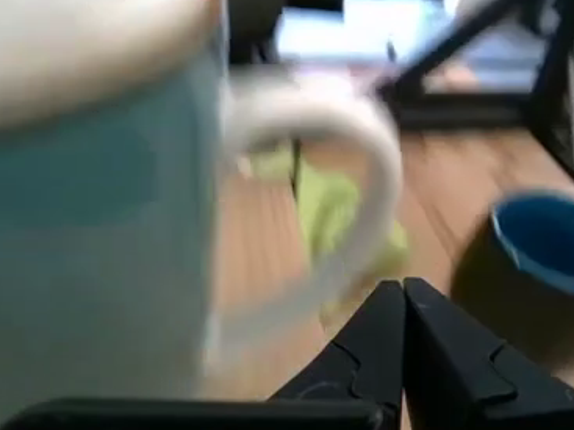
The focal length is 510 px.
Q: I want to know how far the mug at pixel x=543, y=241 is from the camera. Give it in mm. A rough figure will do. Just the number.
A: 333
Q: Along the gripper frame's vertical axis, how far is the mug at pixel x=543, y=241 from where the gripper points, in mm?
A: 76 down
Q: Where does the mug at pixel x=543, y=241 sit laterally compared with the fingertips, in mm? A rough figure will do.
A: 113 to the right
